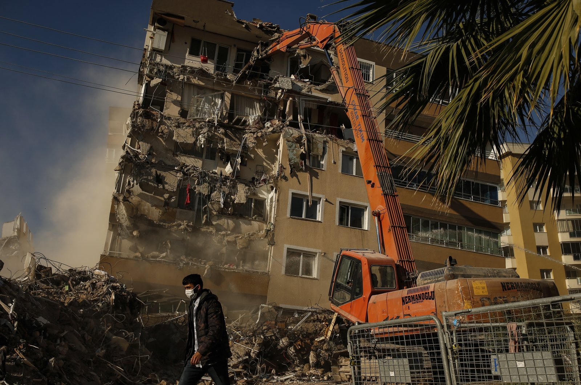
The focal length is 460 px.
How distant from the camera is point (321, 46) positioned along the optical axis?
15.5 m

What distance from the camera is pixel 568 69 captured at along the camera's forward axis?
308 centimetres

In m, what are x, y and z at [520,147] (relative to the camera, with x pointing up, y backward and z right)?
(3.12, -31.78, 15.81)

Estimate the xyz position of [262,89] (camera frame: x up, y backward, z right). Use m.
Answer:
(5.41, -24.28, -1.48)

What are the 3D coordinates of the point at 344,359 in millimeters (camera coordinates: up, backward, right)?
(-4446, -12352, 1438)

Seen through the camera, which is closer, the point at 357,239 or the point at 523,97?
the point at 523,97

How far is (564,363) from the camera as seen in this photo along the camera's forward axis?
3.43 m

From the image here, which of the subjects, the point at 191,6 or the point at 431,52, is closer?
the point at 431,52

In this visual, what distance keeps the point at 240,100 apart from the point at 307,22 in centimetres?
836

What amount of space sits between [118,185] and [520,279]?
53.0ft

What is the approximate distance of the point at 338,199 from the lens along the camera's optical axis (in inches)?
901

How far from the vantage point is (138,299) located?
12070mm

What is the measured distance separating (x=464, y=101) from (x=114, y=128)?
25.0 metres

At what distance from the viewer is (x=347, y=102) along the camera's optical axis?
13.4 meters

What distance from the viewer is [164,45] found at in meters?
23.0

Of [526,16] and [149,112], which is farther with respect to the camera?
[149,112]

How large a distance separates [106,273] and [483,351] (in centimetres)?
1105

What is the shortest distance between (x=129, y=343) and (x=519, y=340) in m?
8.53

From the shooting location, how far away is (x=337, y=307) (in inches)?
452

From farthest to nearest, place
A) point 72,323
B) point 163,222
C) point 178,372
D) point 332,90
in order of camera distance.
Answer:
point 332,90, point 163,222, point 178,372, point 72,323

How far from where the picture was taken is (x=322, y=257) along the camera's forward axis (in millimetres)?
21422

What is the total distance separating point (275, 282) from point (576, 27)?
1816 centimetres

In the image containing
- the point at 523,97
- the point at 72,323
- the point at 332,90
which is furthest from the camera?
the point at 332,90
